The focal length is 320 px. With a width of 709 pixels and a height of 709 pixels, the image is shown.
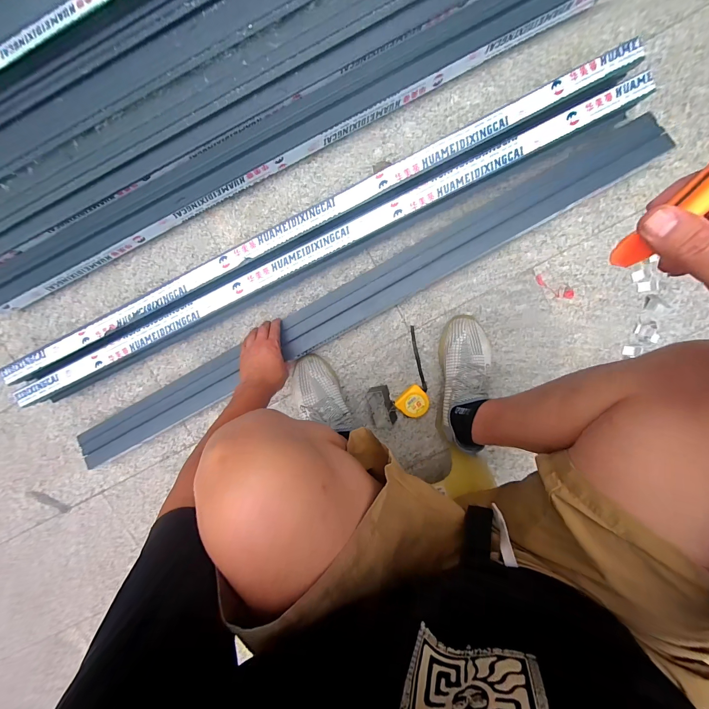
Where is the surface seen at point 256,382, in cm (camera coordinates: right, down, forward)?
(-17.4, 5.0, 56.7)

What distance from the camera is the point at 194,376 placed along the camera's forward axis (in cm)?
76.0

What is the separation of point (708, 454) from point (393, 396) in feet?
1.753

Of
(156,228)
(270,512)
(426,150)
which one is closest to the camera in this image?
(270,512)

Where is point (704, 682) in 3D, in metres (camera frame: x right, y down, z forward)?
(0.355, 0.333, 0.323)

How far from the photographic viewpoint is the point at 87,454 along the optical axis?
76.8 cm

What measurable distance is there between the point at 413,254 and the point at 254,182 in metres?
0.370

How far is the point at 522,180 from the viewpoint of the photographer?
674 mm

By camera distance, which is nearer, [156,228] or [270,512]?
[270,512]

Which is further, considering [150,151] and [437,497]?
[150,151]

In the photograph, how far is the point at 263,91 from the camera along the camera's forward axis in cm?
64.5

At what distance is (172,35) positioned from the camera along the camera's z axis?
2.073ft

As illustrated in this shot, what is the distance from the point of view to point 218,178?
0.652 m

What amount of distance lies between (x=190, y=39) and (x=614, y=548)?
3.441ft

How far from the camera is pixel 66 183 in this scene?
0.665 m

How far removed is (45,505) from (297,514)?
103.2 cm

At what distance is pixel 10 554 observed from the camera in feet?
2.948

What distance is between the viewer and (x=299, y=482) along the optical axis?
10.15 inches

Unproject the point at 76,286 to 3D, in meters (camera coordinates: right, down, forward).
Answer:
(-0.648, -0.160, 0.745)

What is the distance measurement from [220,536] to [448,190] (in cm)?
65.0

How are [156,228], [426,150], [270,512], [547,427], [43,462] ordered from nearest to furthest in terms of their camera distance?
[270,512] → [547,427] → [426,150] → [156,228] → [43,462]

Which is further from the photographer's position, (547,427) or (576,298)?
(576,298)

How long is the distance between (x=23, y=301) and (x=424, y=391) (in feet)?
3.088
